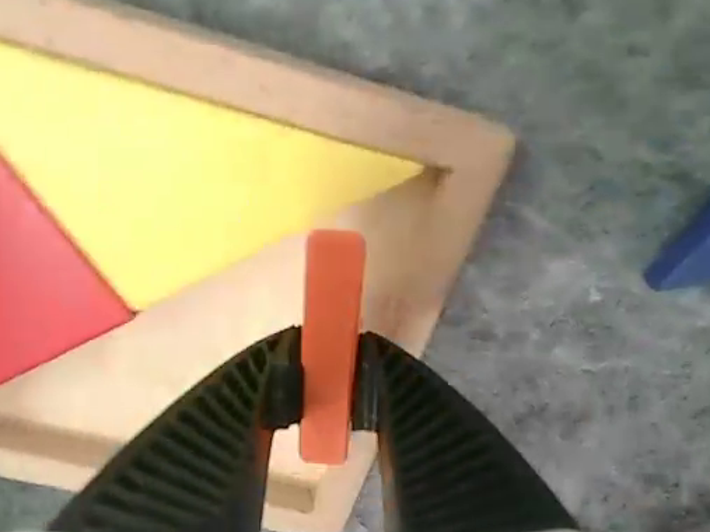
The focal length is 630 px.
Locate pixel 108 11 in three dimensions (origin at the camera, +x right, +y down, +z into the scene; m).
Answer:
(-0.041, -0.043, 0.106)

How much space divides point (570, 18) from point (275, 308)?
0.287 ft

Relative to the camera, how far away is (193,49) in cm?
10.9

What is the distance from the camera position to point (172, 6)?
4.57 inches

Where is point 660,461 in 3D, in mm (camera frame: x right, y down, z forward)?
(82, 52, 173)

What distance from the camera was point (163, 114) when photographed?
11.4cm

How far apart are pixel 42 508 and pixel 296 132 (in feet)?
0.509

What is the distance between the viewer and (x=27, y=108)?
0.375ft

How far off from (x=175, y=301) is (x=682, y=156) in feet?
0.375

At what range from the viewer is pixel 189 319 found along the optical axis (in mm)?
153

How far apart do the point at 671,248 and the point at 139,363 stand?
0.128m

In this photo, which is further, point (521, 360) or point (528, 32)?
point (521, 360)

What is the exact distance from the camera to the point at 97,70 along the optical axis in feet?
0.365

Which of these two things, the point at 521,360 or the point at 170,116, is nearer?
the point at 170,116

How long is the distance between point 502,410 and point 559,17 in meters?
0.098

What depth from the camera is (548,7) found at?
114 millimetres

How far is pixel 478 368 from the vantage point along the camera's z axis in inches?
6.28

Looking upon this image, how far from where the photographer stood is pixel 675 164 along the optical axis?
128 mm

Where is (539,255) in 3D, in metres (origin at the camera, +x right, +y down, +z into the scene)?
(0.041, -0.002, 0.141)

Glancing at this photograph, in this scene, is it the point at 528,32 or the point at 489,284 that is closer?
the point at 528,32

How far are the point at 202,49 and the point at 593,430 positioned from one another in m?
0.134
